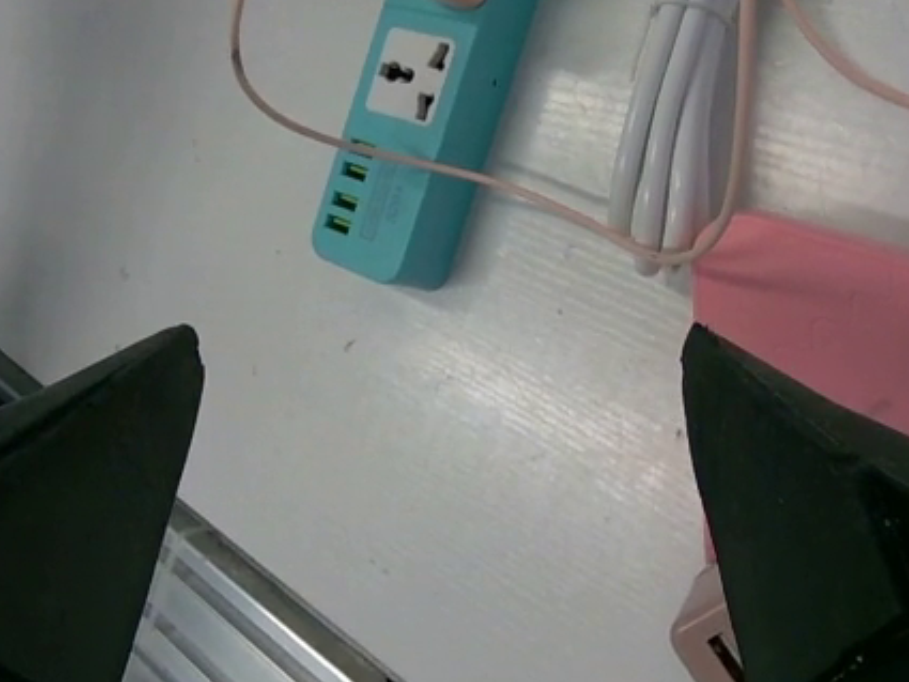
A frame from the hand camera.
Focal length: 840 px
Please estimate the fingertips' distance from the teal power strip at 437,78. 18.2 centimetres in a straight line.
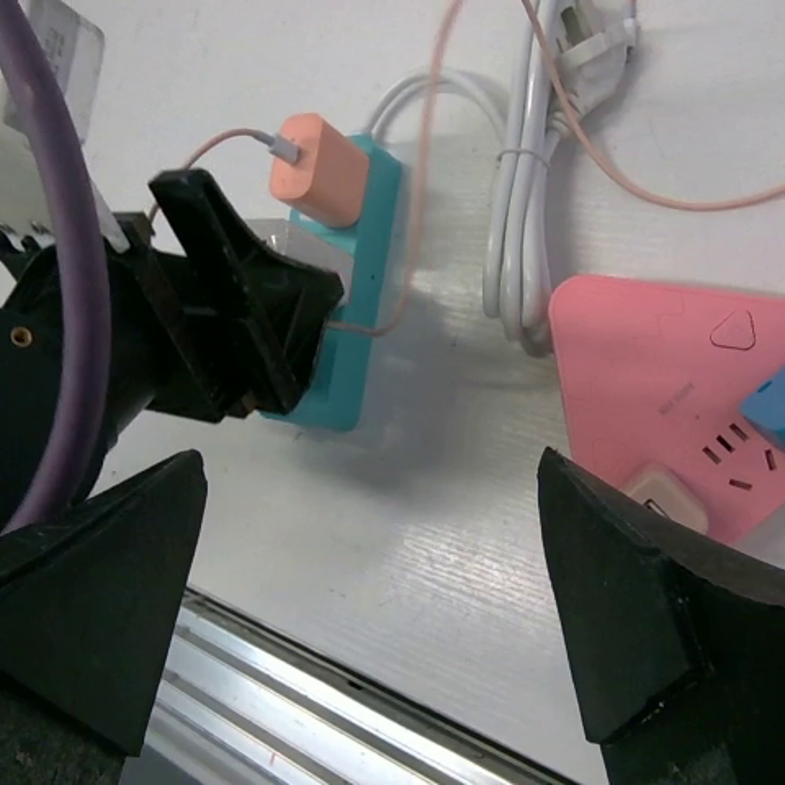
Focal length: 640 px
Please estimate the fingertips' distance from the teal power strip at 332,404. 18.9 centimetres in a straight line.
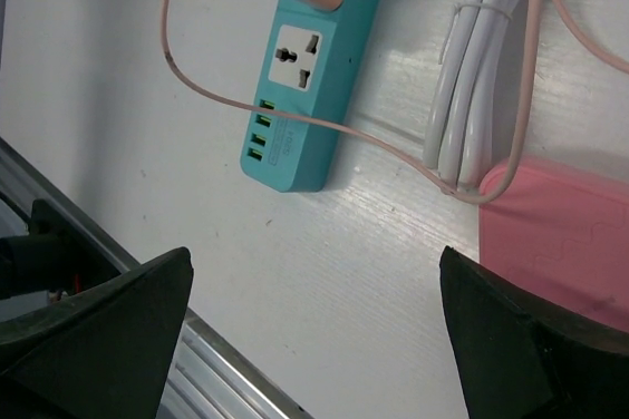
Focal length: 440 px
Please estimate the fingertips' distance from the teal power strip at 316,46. 14.9 centimetres in a straight line.
